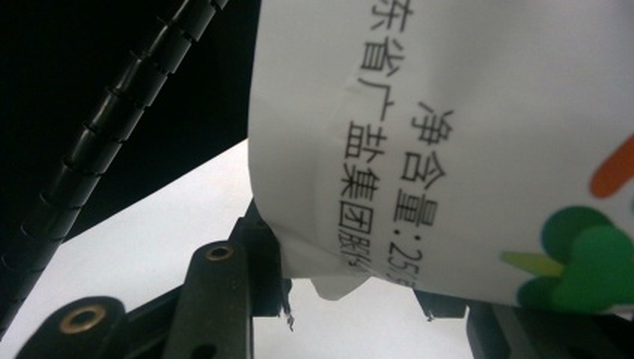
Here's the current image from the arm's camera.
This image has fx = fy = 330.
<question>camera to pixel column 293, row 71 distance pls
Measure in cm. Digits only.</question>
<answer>5.9</answer>
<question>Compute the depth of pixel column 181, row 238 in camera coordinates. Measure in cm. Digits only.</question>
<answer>31.7</answer>
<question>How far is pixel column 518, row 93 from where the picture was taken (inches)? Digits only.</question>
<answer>1.8</answer>
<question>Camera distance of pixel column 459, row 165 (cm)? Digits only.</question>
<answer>5.1</answer>
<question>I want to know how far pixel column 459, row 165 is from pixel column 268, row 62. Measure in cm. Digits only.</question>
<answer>3.8</answer>
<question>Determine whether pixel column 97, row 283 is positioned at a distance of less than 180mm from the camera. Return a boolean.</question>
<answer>False</answer>
